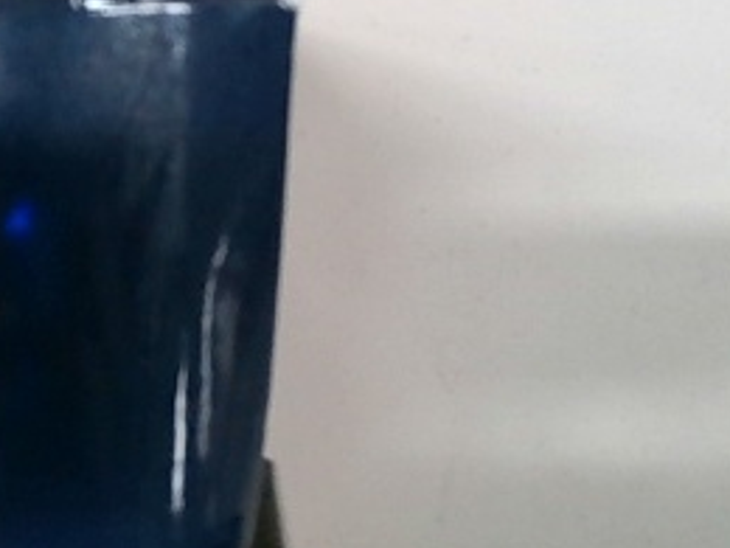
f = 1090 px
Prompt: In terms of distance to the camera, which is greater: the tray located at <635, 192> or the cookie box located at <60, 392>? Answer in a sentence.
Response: Of the tray located at <635, 192> and the cookie box located at <60, 392>, the more distant from the viewpoint is the tray.

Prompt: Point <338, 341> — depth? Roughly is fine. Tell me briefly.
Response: Point <338, 341> appears at a camera distance of 221 millimetres.

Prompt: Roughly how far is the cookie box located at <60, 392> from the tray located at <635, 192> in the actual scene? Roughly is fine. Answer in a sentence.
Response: Taking depth into account, the cookie box located at <60, 392> and the tray located at <635, 192> are 151 millimetres apart.

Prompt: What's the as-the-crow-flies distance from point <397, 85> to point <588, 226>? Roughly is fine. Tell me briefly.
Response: From point <397, 85> to point <588, 226> it is 48 millimetres.

